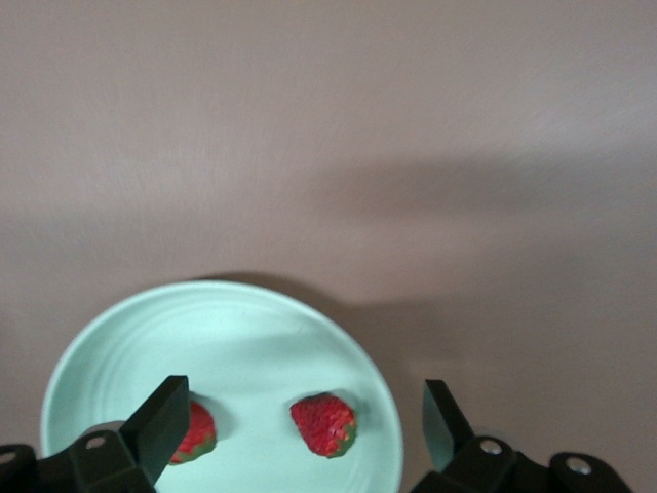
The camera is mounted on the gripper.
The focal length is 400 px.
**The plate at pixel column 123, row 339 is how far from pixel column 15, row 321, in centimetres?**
6.8cm

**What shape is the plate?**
round

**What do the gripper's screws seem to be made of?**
shiny metal

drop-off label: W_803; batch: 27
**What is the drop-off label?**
W_803

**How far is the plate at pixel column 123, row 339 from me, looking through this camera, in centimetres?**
22.5cm

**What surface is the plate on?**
The plate is on a plain, smooth, brownish-grey surface.

